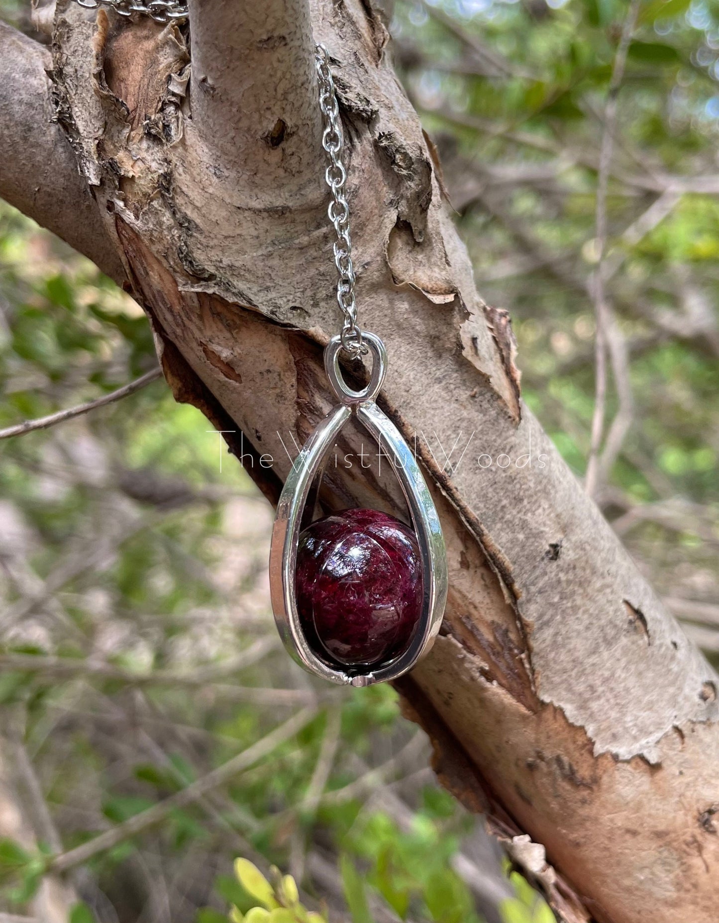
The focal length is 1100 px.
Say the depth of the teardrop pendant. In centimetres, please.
11.5 centimetres
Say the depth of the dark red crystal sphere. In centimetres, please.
11.7 centimetres
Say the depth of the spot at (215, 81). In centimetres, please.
10.0 centimetres
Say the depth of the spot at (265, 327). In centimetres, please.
10.7 centimetres
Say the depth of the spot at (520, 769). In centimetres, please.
11.8 centimetres
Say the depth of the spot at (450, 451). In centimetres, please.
11.2 centimetres
